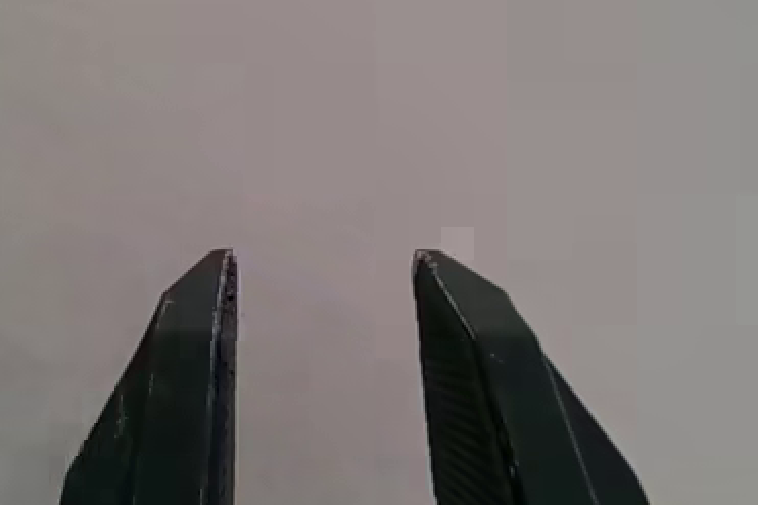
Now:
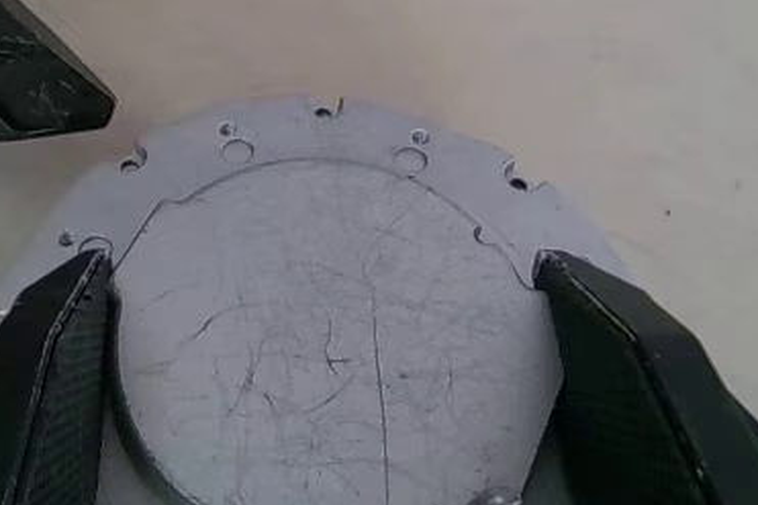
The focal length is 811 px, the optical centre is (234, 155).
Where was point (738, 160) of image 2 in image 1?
out of view
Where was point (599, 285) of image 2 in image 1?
on the gripper
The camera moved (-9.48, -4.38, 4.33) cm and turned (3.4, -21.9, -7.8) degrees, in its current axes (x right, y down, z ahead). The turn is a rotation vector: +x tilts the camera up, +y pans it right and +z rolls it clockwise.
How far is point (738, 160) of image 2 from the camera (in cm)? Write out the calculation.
Same point in image 1: out of view, so can't triangulate
Depth ~ 16.4 cm
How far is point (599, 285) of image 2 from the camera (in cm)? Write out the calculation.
Same point in image 1: it moves with the camera, so can't triangulate
Depth ~ 9.1 cm
